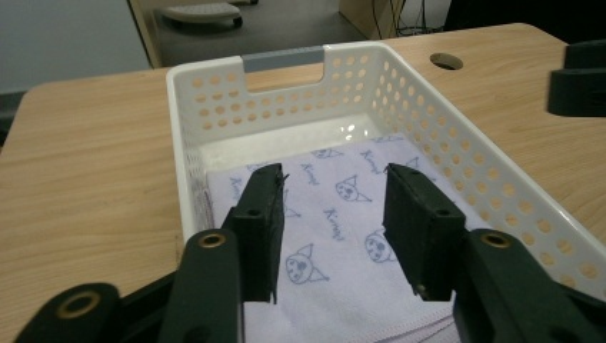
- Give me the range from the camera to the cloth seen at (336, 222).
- About 229 mm.
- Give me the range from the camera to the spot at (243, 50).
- About 1566 mm.
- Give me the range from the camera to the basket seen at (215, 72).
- About 271 mm.
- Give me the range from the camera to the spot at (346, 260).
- About 210 mm.
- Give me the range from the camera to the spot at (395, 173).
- About 95 mm.
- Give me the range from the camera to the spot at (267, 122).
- About 324 mm.
